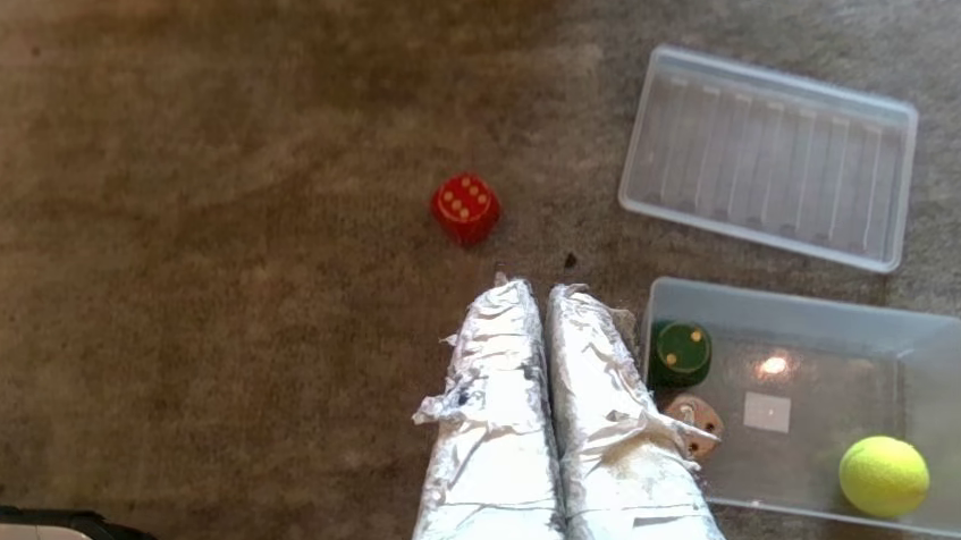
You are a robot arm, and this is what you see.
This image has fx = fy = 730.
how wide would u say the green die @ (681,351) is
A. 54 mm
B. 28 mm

A

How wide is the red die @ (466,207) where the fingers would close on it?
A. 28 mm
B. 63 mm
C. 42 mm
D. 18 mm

B

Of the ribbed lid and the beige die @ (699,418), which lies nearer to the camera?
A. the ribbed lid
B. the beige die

B

